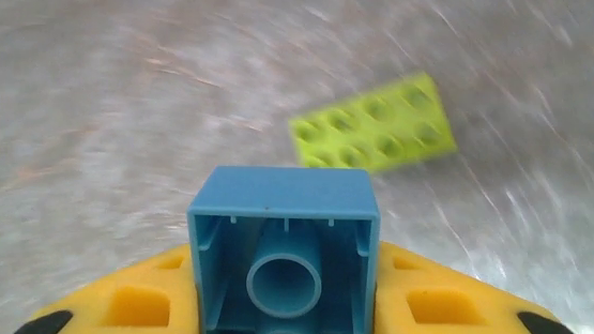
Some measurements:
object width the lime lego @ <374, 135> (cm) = 3
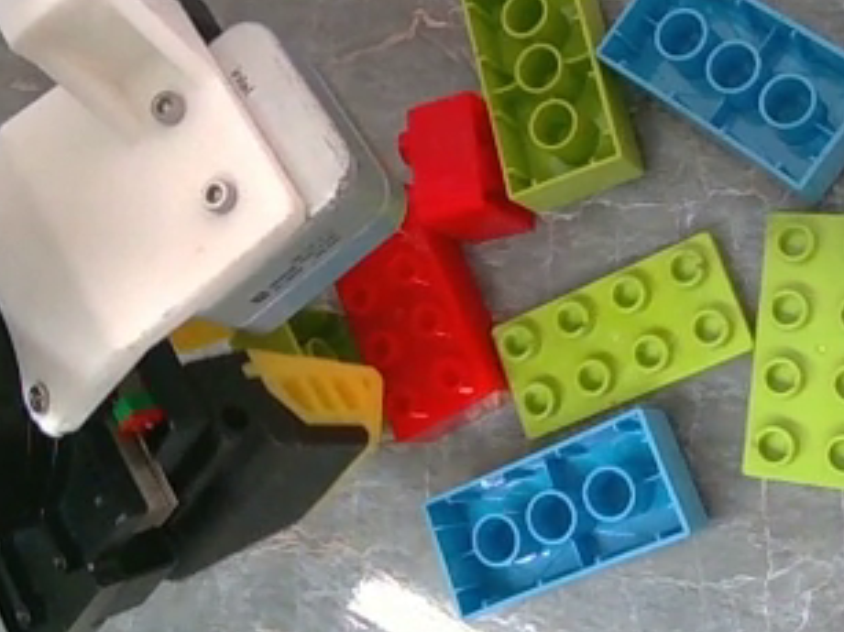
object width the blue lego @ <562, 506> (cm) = 3
